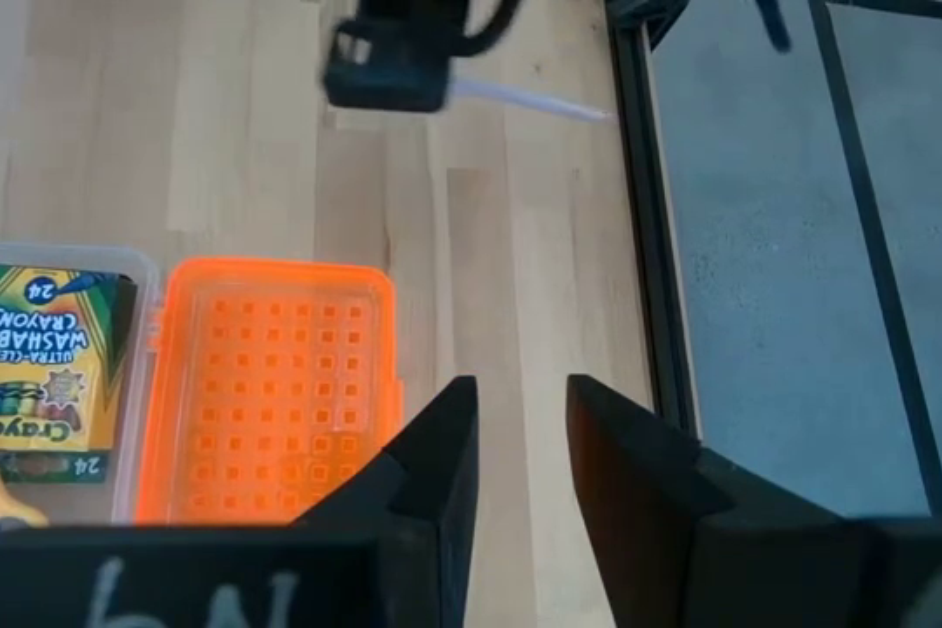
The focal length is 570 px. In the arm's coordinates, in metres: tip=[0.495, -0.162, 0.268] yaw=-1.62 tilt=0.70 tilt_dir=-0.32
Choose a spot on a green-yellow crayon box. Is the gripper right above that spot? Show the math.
Green-yellow crayon box: pixel (42, 370)
Going straight down, the gripper lands at: (387, 468)
Error right in the image ≈ -0.186 m
Error up in the image ≈ 0.044 m
Image right, in the arm's axes = (cos(yaw), sin(yaw)) = (cos(-1.62), sin(-1.62)) = (-0.049, -0.999)
Image up, in the arm's axes = (-sin(yaw), cos(yaw)) = (0.999, -0.049)
Move = error right × image right + error up × image up = -0.186 × (-0.049, -0.999) + 0.044 × (0.999, -0.049) = (0.053, 0.184) m
Goal = tip + move = (0.495, -0.162) + (0.053, 0.184) = (0.548, 0.022) m
Length of the move = √(0.053² + 0.184²) = 0.191 m
Lined up (within 0.02 m)? 0.191 ≥ 0.02, so no
